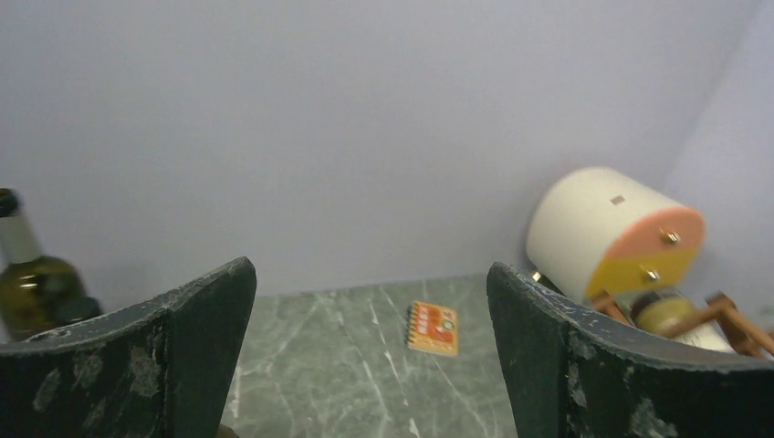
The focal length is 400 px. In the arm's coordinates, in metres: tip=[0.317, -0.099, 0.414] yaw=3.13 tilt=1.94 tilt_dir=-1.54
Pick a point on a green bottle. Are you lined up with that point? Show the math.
Green bottle: pixel (47, 303)
Going straight down, the gripper lands: below the image
Gap right in the image ≈ -0.315 m
Gap up in the image ≈ 0.178 m
Image right, in the arm's axes = (cos(yaw), sin(yaw)) = (cos(3.13), sin(3.13)) = (-1.000, 0.012)
Image up, in the arm's axes = (-sin(yaw), cos(yaw)) = (-0.012, -1.000)
Move = gap right × image right + gap up × image up = -0.315 × (-1.000, 0.012) + 0.178 × (-0.012, -1.000) = (0.313, -0.182) m
Goal = tip + move = (0.317, -0.099) + (0.313, -0.182) = (0.630, -0.281) m
Length of the move = √(0.313² + (-0.182)²) = 0.362 m
Lined up (within 0.02 m)? 0.362 ≥ 0.02, so no
